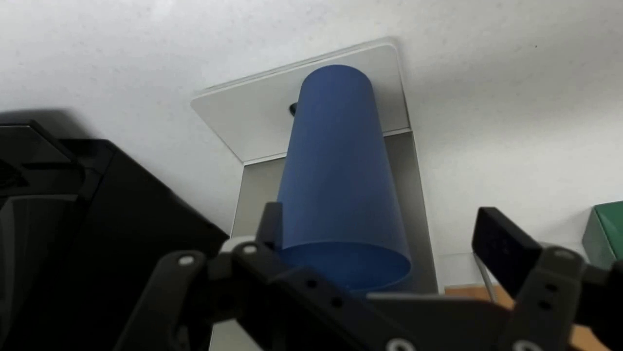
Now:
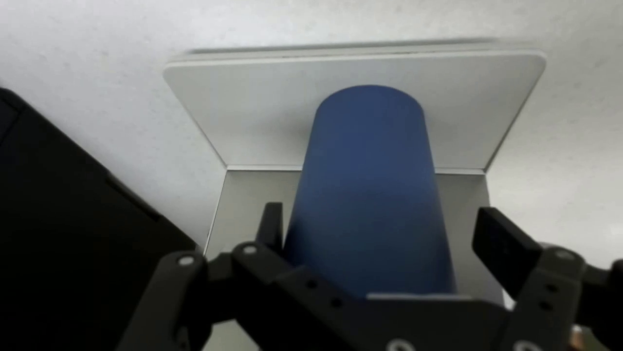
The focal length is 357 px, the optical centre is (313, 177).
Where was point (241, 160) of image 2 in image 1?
[253, 155]
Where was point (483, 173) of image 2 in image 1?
[410, 130]
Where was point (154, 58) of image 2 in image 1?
[186, 99]
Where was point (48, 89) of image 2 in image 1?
[128, 134]
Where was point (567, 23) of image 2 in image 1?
[412, 21]
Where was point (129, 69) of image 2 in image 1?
[173, 109]
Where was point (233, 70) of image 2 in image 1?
[229, 93]
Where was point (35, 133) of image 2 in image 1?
[123, 165]
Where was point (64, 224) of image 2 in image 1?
[146, 226]
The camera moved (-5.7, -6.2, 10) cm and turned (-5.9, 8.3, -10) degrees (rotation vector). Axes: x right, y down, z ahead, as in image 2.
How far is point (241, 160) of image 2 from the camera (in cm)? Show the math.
In image 1: (253, 155)
Lens distortion: small
Corrected for the turn = (253, 155) rotated by (5.9, -8.3, 10) degrees = (205, 101)
Disparity in y = 101 - 160 = -59 px
Pixels from centre = 101 - 177 = -76 px
Depth = (focal length × move down - pixels from centre × move ahead) / disparity = (357 × (-6.2) - (-76) × 10) / (-59) = (-2213.4 - (-760)) / (-59) = -1453.4 / (-59) = 24.6 cm
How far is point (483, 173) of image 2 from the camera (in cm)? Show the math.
In image 1: (410, 130)
Lens distortion: small
Corrected for the turn = (410, 130) rotated by (5.9, -8.3, 10) degrees = (367, 107)
Disparity in x = 367 - 483 = -116 px
Pixels from centre = 367 - 313 = 54 px
Depth = (focal length × move right - pixels from centre × move ahead) / disparity = (357 × (-5.7) - 54 × 10) / (-116) = (-2034.9 - 540) / (-116) = -2574.9 / (-116) = 22.2 cm
